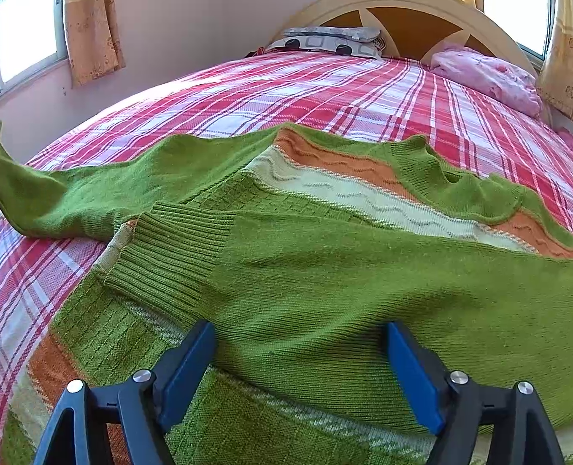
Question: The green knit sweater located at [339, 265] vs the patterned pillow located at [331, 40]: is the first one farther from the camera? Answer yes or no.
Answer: No

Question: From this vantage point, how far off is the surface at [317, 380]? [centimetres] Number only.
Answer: 9.1

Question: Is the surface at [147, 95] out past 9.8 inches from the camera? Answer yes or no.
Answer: Yes

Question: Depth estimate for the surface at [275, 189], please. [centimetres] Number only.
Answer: 19.4

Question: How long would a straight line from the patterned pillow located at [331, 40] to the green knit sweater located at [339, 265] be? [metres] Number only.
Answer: 1.381

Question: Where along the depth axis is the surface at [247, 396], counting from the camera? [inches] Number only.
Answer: 3.5

